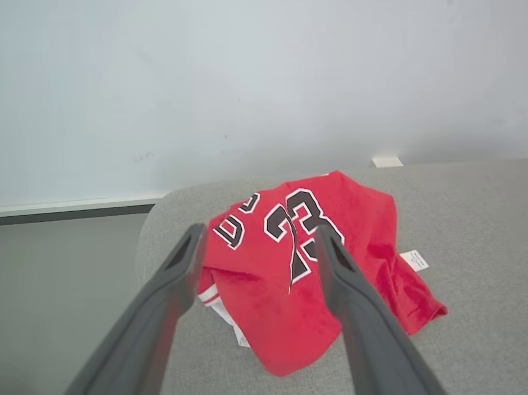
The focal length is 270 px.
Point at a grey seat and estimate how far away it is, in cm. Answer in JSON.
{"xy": [512, 222], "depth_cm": 36.9}
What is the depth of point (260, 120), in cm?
60.3
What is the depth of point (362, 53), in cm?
51.4
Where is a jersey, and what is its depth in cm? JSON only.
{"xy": [260, 286], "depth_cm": 20.8}
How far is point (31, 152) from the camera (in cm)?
56.1
